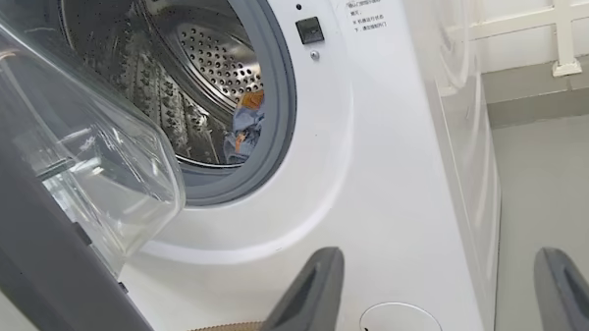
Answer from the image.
Which is nearer to us in this shot, the point at x=309, y=53 or the point at x=570, y=137? Reply in plain English.
Answer: The closer one is the point at x=309, y=53.
Which is nearer to us in this shot, the point at x=278, y=191 or the point at x=450, y=190? Reply in plain English.
Answer: The closer one is the point at x=450, y=190.
Which is nearer to us in this shot, the point at x=453, y=112 or the point at x=573, y=98? Reply in plain English.
Answer: The closer one is the point at x=453, y=112.
what is distance of the point at x=492, y=80 to the camera
Reply in plain English.
Answer: 1.002 m or so.
